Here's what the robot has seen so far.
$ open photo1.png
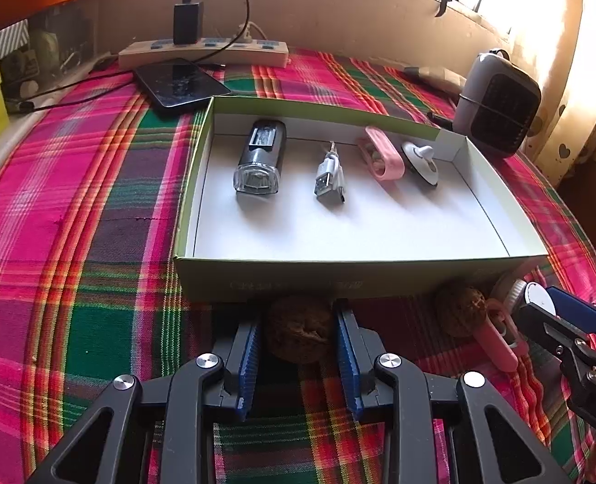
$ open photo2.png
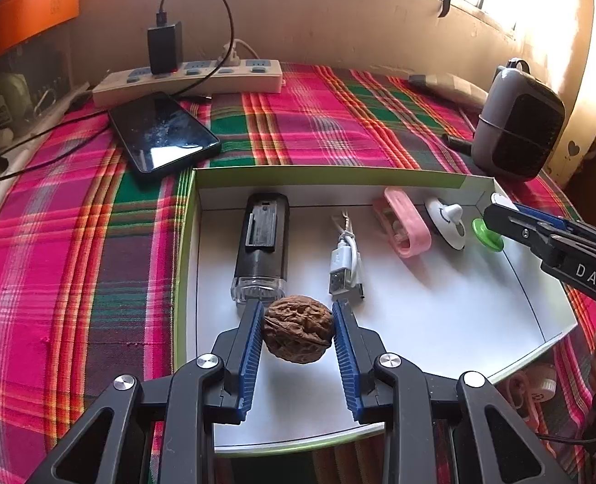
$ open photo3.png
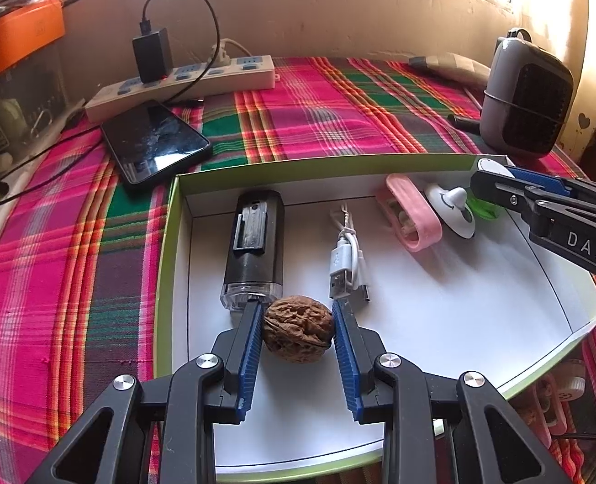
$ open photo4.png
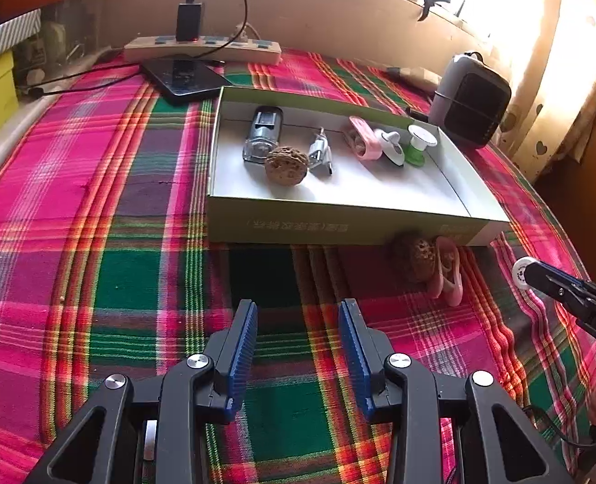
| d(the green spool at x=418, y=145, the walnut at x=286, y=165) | 158 mm |
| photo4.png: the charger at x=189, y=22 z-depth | 309 mm |
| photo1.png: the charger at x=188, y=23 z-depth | 286 mm |
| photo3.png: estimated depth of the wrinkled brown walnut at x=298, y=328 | 108 mm |
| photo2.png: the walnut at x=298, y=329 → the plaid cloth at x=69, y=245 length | 168 mm |
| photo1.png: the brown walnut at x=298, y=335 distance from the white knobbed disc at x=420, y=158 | 176 mm |
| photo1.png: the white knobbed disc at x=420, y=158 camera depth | 207 mm |
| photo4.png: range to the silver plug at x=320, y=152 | 217 mm |
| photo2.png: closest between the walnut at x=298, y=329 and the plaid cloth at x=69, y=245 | The walnut |
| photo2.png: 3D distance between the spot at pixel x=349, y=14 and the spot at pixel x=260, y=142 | 366 mm |
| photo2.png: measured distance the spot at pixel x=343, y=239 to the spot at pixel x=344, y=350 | 85 mm |
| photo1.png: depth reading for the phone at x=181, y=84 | 247 mm |
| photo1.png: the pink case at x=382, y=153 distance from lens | 195 mm |
